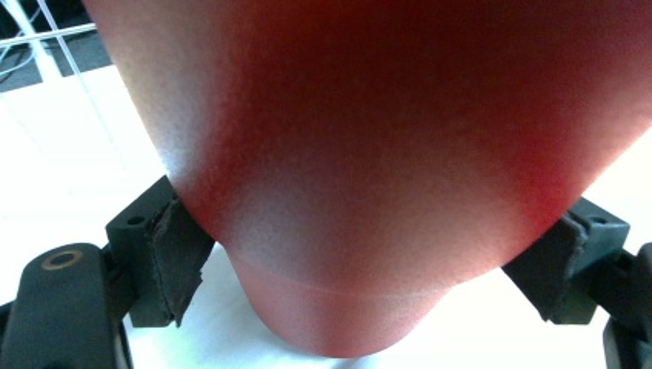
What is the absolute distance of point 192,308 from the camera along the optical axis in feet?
0.445

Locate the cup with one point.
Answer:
[369,171]

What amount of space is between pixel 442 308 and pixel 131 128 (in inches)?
8.24

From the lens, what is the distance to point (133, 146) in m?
0.201

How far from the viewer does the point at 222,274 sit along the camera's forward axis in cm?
14.7

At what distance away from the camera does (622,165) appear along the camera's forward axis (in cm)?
22.3

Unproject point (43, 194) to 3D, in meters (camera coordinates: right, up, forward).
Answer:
(-0.146, -0.006, 0.171)

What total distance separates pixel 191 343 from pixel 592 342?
165 mm

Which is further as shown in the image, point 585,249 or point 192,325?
point 192,325

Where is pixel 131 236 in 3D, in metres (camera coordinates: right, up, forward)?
(-0.038, -0.010, 0.066)

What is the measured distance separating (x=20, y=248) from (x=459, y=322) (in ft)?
0.645

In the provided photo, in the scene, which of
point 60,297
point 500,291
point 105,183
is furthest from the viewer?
point 105,183

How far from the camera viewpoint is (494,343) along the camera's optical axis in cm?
13.6

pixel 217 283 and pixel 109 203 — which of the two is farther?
pixel 109 203

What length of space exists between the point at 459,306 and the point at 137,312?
0.126 m

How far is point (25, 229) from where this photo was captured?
0.511 ft

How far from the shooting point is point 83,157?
0.630 feet

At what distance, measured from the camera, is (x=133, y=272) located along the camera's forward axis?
0.070m
